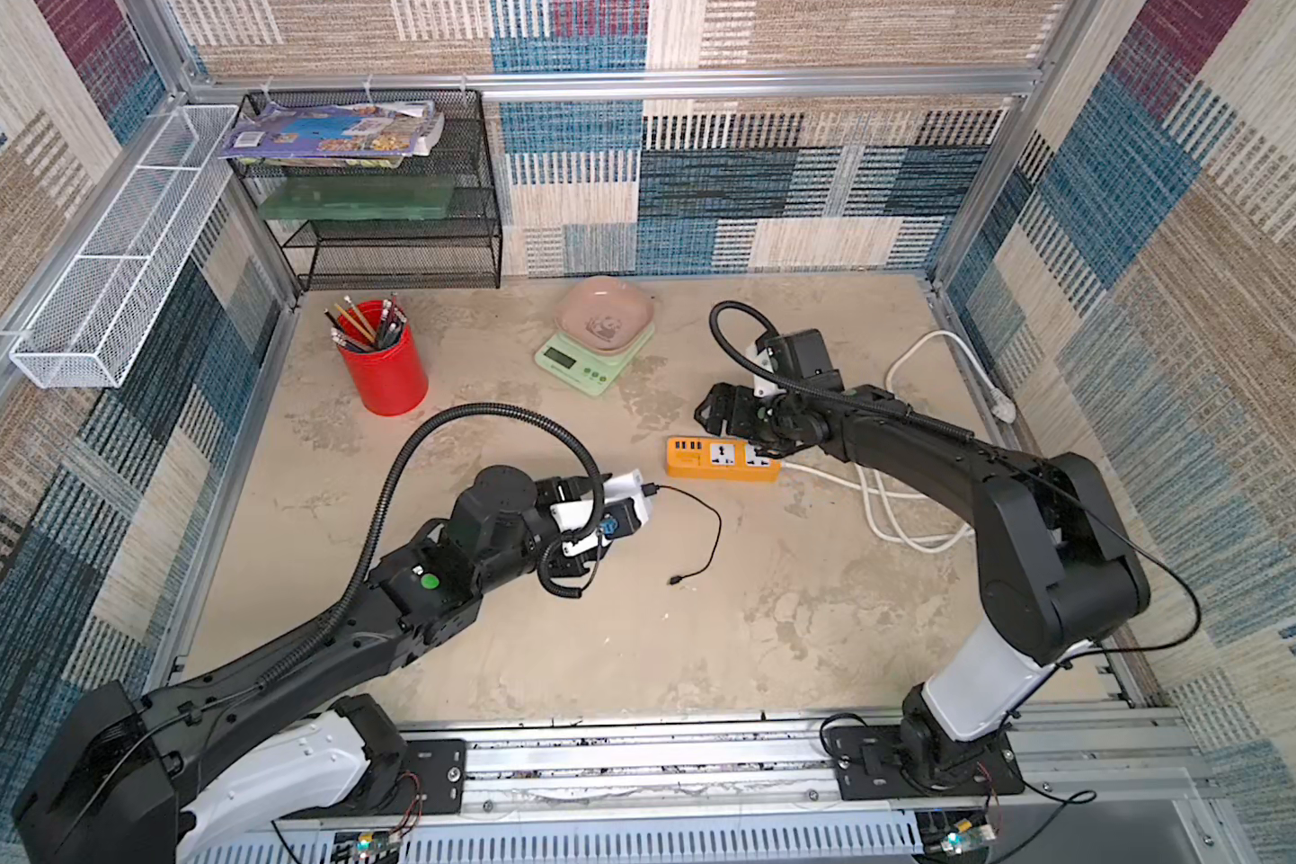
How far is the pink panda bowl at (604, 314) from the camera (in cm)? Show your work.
Actual size ≈ 15.7 cm
Endpoints: (556, 314), (652, 314)
Size in pixels = 652 - 556 = 96 px
Focal length ≈ 680 px
Distance from the camera = focal length × actual size / size in pixels = 680 × 15.7 / 96 = 111.2 cm
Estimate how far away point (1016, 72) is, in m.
0.96
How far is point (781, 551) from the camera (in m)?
0.92
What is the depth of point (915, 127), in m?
1.04
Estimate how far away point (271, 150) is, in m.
0.81
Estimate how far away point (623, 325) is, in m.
1.12
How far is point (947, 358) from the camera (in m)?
1.13
